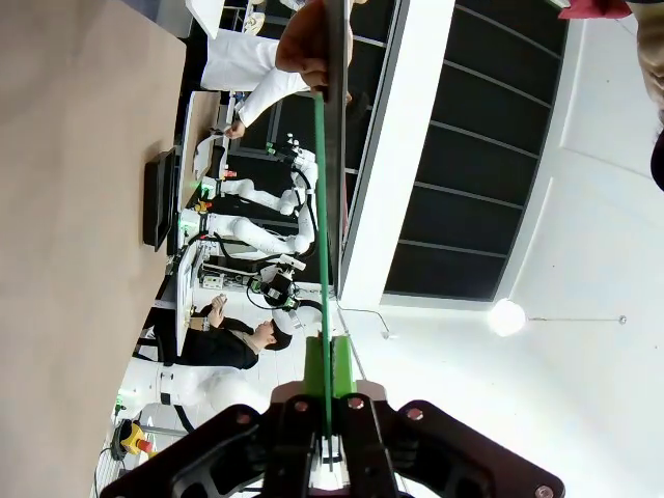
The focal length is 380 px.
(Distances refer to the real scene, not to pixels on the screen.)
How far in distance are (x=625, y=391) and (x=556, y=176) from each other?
322.8 centimetres

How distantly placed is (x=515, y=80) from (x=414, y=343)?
405.2cm

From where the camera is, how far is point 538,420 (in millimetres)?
3818

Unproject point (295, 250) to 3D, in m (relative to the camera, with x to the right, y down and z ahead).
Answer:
(-0.199, -0.023, 2.045)

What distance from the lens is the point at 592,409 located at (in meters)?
3.754

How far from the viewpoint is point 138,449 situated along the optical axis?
91.0 cm

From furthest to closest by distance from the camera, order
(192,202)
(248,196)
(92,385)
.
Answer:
1. (248,196)
2. (192,202)
3. (92,385)

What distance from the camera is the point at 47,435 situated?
10.59 inches

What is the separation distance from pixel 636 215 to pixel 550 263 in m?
1.661

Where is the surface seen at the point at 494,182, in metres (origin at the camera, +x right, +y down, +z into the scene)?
(2.471, -1.102, 5.262)

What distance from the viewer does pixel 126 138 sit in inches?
18.74

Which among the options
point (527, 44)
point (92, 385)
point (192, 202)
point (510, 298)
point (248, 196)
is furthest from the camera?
point (510, 298)

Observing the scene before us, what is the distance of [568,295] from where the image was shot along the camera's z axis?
14.929 ft

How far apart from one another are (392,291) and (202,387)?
16.501ft

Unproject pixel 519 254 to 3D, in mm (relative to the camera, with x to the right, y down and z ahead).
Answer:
(3080, 0, 5636)

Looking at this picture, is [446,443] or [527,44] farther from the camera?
[527,44]

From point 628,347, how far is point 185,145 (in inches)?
193.12

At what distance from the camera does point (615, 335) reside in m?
3.637

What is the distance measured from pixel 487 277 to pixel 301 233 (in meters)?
4.846

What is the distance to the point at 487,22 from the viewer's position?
4125 mm

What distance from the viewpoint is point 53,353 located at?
30.4 cm

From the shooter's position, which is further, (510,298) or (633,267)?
(510,298)
